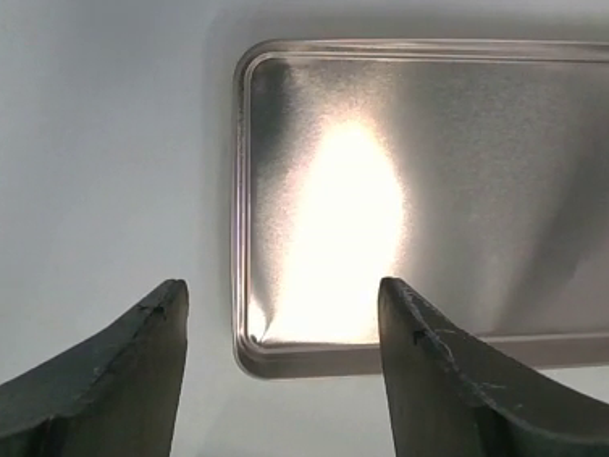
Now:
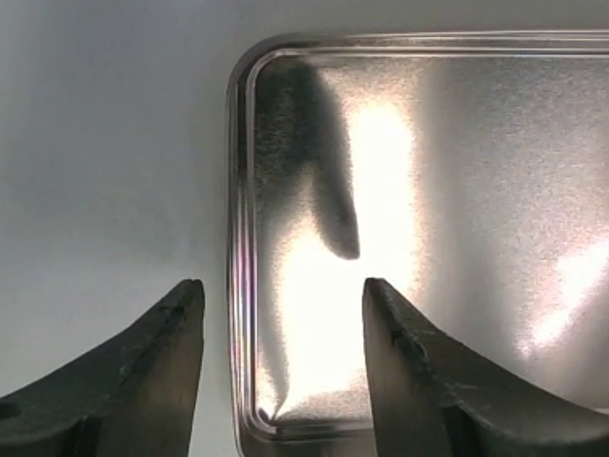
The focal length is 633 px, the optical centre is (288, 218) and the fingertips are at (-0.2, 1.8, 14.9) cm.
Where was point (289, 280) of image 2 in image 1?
[280, 229]
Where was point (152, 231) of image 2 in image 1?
[175, 187]
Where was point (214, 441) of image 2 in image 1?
[212, 360]
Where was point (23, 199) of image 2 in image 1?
[81, 160]
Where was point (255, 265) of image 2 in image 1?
[250, 217]
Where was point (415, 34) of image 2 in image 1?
[385, 41]
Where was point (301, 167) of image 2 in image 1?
[291, 144]
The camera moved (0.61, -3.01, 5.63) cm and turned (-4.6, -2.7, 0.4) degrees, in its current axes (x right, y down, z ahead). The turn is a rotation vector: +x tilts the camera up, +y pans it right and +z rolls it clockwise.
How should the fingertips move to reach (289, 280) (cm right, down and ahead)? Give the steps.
Match in image 1: (280, 229)
Lens distortion: small
Without the rotation = (280, 229) rotated by (4.6, 2.7, -0.4) degrees = (310, 178)
Parallax in y = 178 − 280 = -102 px
Pixels from centre = 178 − 218 = -40 px
Depth = (focal length × move down − pixels from centre × move ahead) / parallax = (633 × (-3.01) − (-40) × 5.63) / (-102) = (-1905.33 − (-225.2)) / (-102) = -1680.13 / (-102) = 16.5 cm
Right of the camera = (x − centre x) × depth / focal length = (289 − 288) × 16.5 / 633 = 0.0 cm
Down from the camera = (y − centre y) × depth / focal length = (280 − 218) × 16.5 / 633 = 1.6 cm
Offset = (right, down, depth) − fingertips = (0.0, 1.6, 16.5) − (-0.2, 1.8, 14.9) = (0.2, -0.2, 1.6) cm
Would closing now pinch that exact spot? maybe
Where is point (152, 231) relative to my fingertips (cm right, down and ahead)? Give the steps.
Match in image 1: (175, 187)
Lens distortion: small
Without the rotation = (175, 187) rotated by (4.6, 2.7, -0.4) degrees = (204, 137)
Parallax in y = 137 − 231 = -94 px
Pixels from centre = 137 − 218 = -81 px
Depth = (focal length × move down − pixels from centre × move ahead) / parallax = (633 × (-3.01) − (-81) × 5.63) / (-94) = (-1905.33 − (-456.03)) / (-94) = -1449.3 / (-94) = 15.4 cm
Right of the camera = (x − centre x) × depth / focal length = (152 − 288) × 15.4 / 633 = -3.3 cm
Down from the camera = (y − centre y) × depth / focal length = (231 − 218) × 15.4 / 633 = 0.3 cm
Offset = (right, down, depth) − fingertips = (-3.3, 0.3, 15.4) − (-0.2, 1.8, 14.9) = (-3.1, -1.5, 0.5) cm
Would closing now pinch that exact spot? maybe
